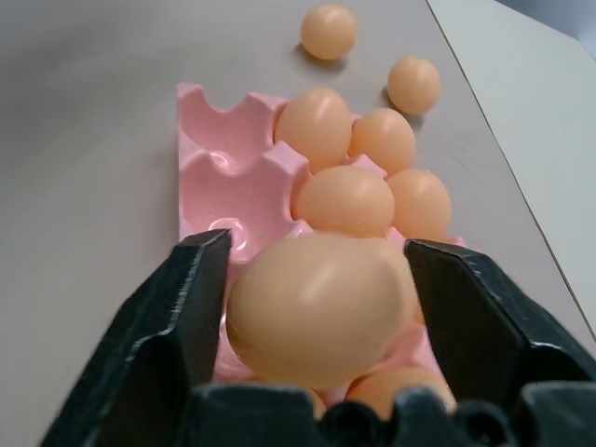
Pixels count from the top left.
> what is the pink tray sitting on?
a grey surface
> How far back from the lens is the egg near (321, 307)? Use mm. Roughly is fine. Leave out the unit.
85
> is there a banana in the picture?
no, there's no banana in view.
> I need the actual distance from the egg near (321, 307) to point (209, 100), not the on-screen one. Use mm. Roughly is fine. Leave out the unit.
177
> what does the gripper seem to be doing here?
moving eggs in or out of a tray
> Depth reading at point (328, 130)? Use mm. Roughly is fine. Leave out the unit.
185
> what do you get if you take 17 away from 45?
45 minus 17 is 28.
> Give me the depth of point (209, 188). Use mm. Roughly is fine. Leave out the unit.
163
